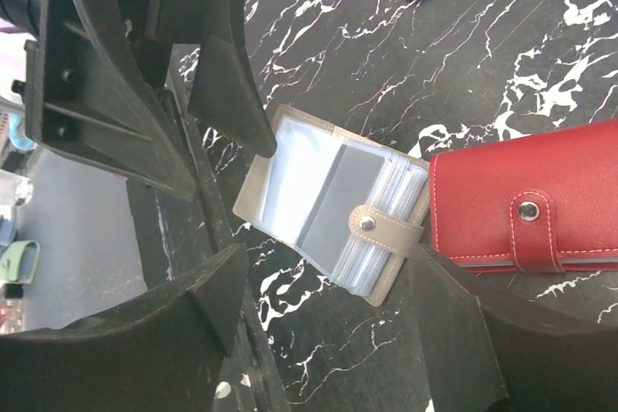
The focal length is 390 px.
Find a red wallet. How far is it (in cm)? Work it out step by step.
Pixel: (549, 198)
Opposite edges: (534, 135), (559, 272)
Apparent size = √((559 − 534)² + (272 − 135)²) = 139 px
Real size ≈ 7.1 cm
Depth = focal length × real size / apparent size = 390 × 7.1 / 139 = 19.9 cm
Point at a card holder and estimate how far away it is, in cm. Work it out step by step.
Pixel: (314, 205)
Opposite edges: (307, 259), (365, 139)
Apparent size = √((365 − 307)² + (259 − 139)²) = 133 px
Real size ≈ 9.6 cm
Depth = focal length × real size / apparent size = 390 × 9.6 / 133 = 28.2 cm
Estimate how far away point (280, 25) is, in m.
0.407
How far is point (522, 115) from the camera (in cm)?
23.5
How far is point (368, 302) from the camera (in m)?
0.271
